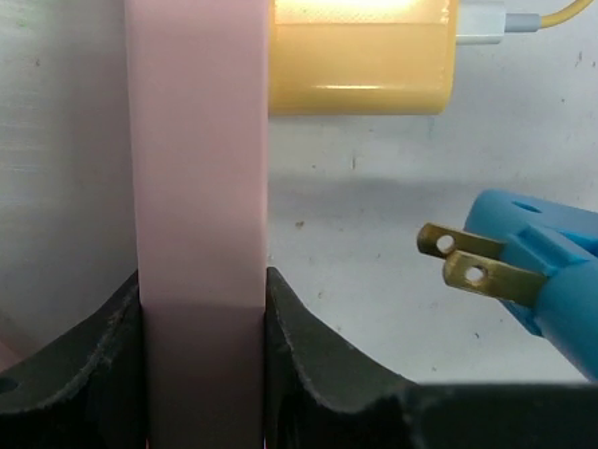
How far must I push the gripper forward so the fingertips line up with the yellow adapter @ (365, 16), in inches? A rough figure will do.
About 1 in along the axis.

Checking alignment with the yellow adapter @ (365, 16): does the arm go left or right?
I'd say right.

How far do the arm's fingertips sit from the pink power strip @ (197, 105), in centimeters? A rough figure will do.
About 6 cm from the pink power strip @ (197, 105).

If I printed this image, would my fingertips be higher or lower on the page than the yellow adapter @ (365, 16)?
In the image, the fingertips appear lower than the yellow adapter @ (365, 16).

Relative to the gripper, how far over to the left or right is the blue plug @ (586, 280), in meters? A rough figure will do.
Roughly 0.08 m to the right.

